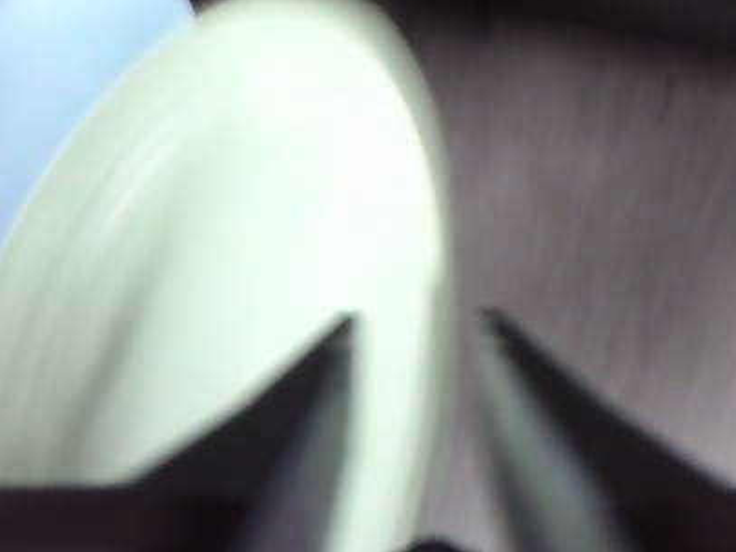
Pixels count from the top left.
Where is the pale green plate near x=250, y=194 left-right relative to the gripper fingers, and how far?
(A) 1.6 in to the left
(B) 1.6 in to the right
A
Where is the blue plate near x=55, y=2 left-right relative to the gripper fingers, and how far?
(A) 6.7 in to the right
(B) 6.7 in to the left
B
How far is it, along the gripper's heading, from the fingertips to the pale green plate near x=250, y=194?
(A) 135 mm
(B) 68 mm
B
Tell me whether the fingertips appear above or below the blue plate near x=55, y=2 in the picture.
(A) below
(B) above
A
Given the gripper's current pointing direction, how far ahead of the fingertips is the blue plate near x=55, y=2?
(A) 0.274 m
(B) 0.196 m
A
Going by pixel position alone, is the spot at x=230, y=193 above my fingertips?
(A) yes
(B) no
A
